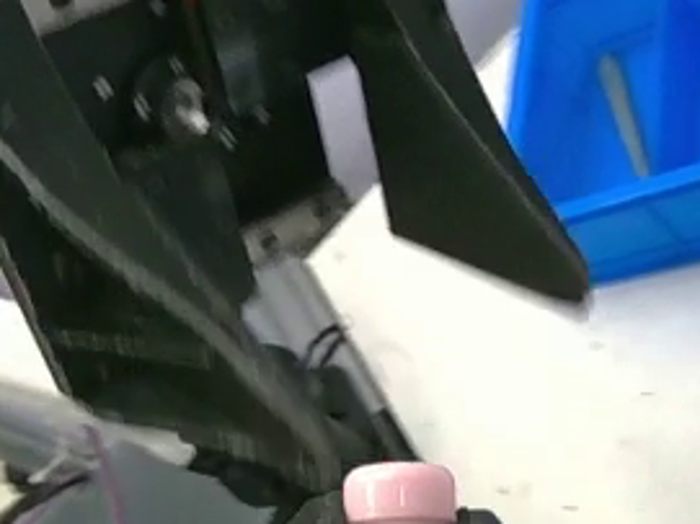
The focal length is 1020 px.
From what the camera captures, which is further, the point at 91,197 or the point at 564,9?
the point at 564,9

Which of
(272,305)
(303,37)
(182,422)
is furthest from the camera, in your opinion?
(272,305)

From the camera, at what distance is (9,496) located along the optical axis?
1.025 meters

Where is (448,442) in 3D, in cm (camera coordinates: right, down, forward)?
(6.5, 12.0, 66.6)

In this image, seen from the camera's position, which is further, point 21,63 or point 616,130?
point 616,130

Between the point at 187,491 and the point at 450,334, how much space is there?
0.273 meters

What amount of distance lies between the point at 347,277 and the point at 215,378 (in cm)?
60.3

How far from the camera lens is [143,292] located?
0.229m

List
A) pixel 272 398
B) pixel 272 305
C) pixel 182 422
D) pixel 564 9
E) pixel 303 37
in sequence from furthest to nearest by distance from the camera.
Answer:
pixel 272 305
pixel 564 9
pixel 303 37
pixel 182 422
pixel 272 398

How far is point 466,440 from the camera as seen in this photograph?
0.656 m

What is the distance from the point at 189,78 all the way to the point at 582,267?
0.353 feet

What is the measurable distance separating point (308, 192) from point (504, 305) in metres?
0.414

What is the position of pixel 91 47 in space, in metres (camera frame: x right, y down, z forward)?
(-0.058, -0.048, 0.244)

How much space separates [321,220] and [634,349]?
0.359 m

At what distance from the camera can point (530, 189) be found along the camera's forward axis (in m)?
0.247

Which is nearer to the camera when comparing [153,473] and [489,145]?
[489,145]

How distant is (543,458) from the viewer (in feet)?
1.988

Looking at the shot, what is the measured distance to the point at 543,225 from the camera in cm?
24.3

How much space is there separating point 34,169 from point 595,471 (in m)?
0.442

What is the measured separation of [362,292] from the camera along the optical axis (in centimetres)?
80.2

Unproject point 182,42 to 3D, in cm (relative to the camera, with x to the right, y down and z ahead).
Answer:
(-4.0, -5.3, 26.0)

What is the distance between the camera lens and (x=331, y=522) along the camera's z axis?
0.130m

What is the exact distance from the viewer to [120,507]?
0.877 metres
